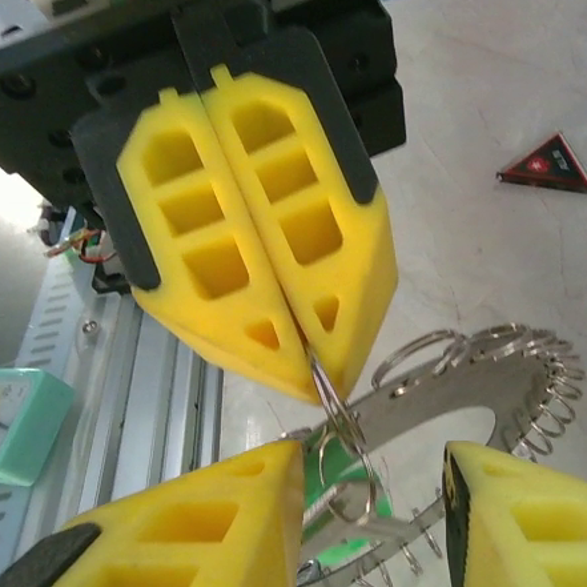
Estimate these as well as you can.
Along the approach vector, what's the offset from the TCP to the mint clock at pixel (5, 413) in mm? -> About 163 mm.
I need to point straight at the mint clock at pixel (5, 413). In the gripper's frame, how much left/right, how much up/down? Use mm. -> The gripper should go 209 mm to the left and 132 mm down.
